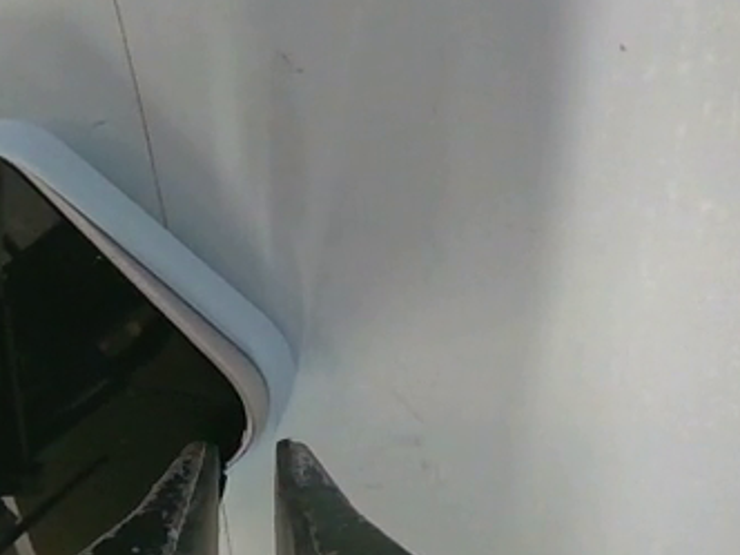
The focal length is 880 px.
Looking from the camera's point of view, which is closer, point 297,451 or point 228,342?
point 297,451

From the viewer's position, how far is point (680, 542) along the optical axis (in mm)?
157

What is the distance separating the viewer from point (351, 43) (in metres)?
0.139

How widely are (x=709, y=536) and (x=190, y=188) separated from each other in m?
0.108

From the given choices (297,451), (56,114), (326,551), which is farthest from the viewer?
(56,114)

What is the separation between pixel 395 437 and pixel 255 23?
0.250ft

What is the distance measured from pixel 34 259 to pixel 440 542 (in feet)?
0.305

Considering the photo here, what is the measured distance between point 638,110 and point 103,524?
0.405 feet

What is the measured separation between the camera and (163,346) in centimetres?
15.1

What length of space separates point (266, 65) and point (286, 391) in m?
0.058

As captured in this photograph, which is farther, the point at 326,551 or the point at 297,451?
the point at 297,451

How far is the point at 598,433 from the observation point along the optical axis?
153 mm

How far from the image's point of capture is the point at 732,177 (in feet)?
0.442

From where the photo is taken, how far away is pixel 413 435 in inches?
6.31

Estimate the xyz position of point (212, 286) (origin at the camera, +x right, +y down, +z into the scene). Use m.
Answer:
(-0.029, 0.001, 0.156)

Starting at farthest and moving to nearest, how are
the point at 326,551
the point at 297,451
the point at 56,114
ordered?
the point at 56,114 → the point at 297,451 → the point at 326,551

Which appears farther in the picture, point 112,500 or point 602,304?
point 112,500

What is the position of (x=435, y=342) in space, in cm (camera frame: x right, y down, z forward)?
(1.1, 1.1, 15.3)

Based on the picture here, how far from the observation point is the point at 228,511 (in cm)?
17.6

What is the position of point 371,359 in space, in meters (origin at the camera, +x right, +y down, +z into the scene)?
(0.000, 0.015, 0.157)

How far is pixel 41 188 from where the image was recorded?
0.483ft

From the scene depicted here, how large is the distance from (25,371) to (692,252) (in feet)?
0.387

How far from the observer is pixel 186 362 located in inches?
5.96
